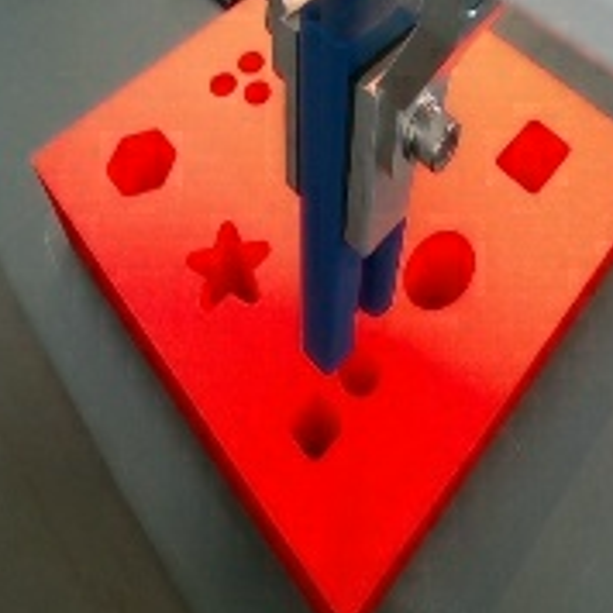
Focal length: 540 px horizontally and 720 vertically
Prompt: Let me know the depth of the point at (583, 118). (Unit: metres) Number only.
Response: 0.275

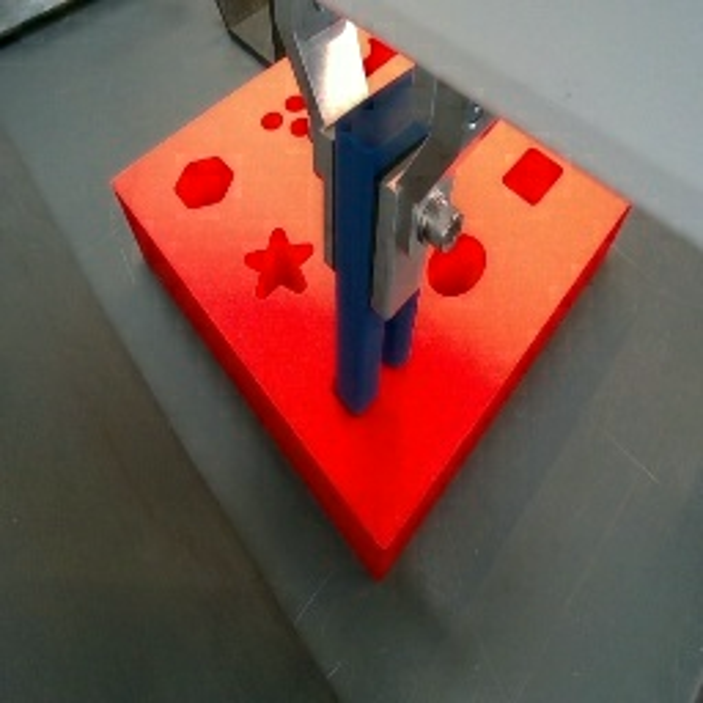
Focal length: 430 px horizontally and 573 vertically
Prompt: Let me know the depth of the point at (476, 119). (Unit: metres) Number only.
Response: 0.092

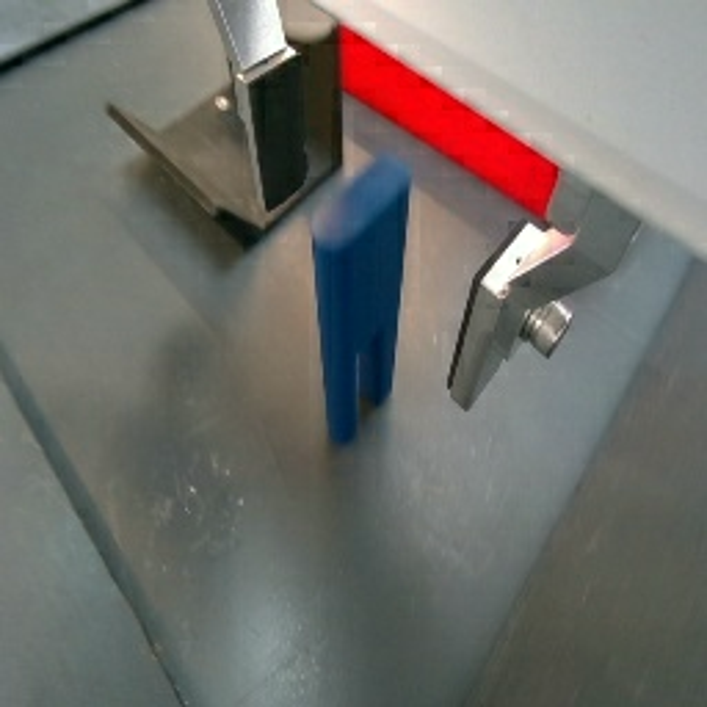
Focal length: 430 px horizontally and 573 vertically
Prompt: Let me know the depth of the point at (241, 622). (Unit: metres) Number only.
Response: 0.179

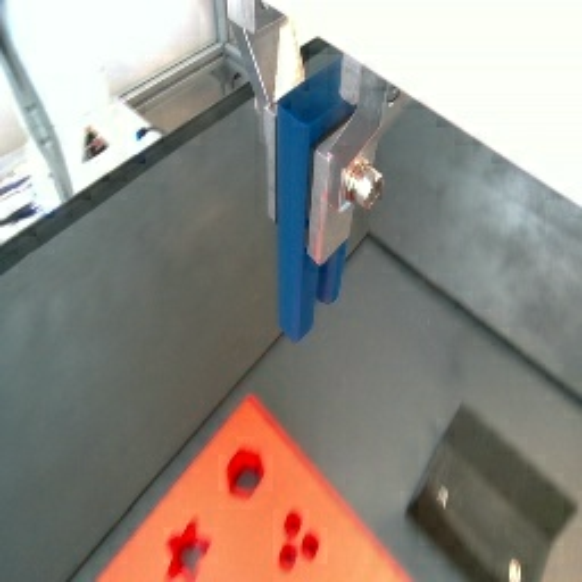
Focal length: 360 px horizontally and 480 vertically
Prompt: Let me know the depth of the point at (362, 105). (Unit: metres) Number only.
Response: 0.101

